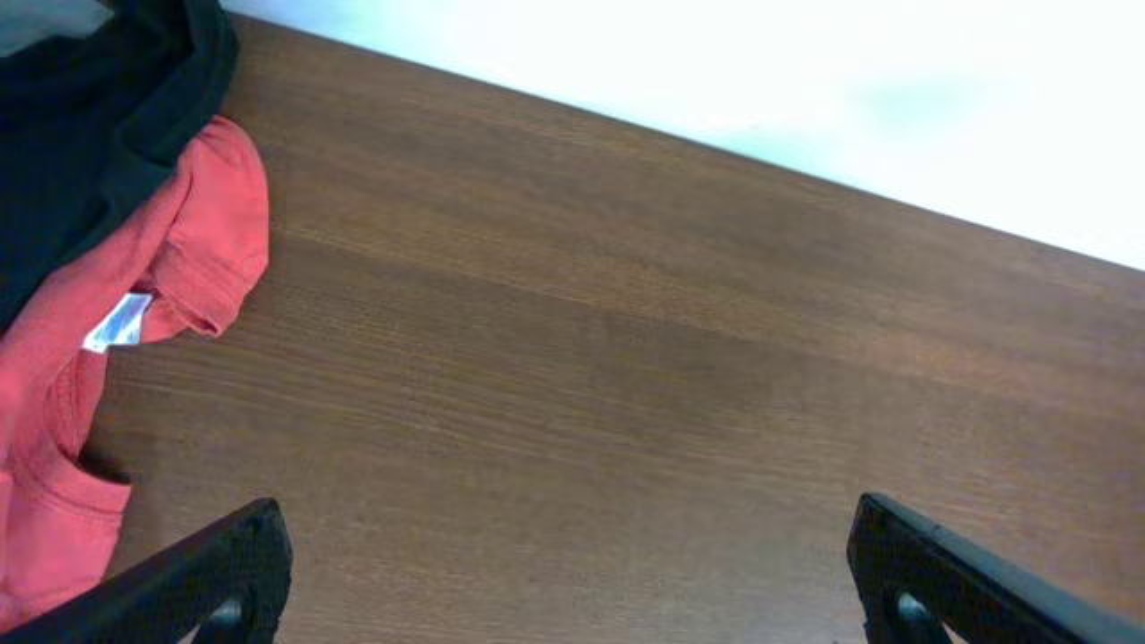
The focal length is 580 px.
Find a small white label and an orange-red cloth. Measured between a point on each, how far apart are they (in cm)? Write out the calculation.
Small white label: at (117, 331), depth: about 31.5 cm
Orange-red cloth: at (185, 253), depth: about 31.2 cm
Gap in the image plane: about 5.9 cm
Depth gap = 31.5 - 31.2 = 0.3 cm
Distance = sqrt(gap in the image plane^2 + depth gap^2) = sqrt(5.9^2 + 0.3^2) = 5.9 cm
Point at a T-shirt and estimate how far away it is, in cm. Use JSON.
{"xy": [113, 92], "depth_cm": 31.3}
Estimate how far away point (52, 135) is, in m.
0.299
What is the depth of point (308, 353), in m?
0.344
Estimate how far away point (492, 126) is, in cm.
41.1
